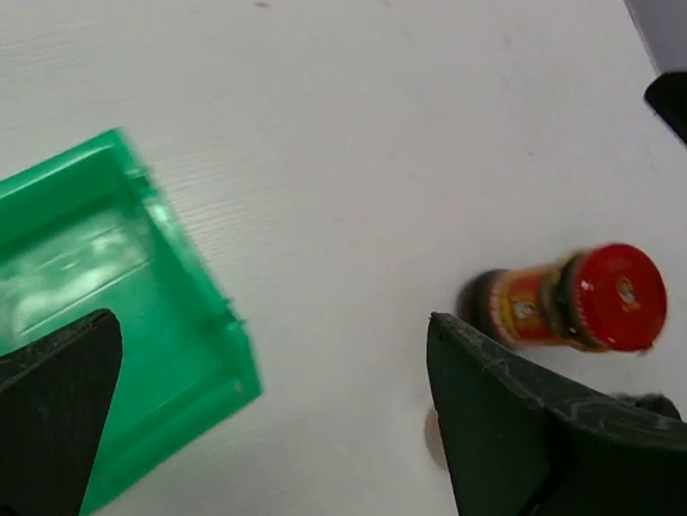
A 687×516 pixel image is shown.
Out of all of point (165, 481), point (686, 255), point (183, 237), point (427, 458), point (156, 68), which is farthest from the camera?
point (686, 255)

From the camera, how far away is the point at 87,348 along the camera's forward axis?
0.122 meters

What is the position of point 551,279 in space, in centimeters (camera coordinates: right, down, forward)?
(12.7, 1.3, 35.2)

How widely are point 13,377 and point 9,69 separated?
34.1cm

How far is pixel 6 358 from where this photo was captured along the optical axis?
10.0 centimetres

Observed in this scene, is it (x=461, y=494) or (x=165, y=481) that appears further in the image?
(x=165, y=481)

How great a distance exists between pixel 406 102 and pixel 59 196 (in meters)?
0.283

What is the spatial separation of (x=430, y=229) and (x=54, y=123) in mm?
289

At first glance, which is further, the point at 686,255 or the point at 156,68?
the point at 686,255

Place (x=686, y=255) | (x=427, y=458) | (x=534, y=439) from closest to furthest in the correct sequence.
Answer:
(x=534, y=439) → (x=427, y=458) → (x=686, y=255)

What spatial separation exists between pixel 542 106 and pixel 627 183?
0.365 ft

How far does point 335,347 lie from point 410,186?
144mm

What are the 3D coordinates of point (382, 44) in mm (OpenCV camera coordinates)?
(32, -178, 465)

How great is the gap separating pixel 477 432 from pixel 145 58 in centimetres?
37.0

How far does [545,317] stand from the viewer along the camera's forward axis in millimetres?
361

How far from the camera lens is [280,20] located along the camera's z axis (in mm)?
433

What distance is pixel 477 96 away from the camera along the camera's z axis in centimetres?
49.3

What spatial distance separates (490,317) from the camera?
1.345ft

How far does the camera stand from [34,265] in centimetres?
33.5

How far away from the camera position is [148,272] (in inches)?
14.22

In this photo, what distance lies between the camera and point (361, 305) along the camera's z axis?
0.420 m

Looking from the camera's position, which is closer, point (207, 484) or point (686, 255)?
point (207, 484)

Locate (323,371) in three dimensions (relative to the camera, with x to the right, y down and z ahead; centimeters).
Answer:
(-1.5, 8.2, 40.0)
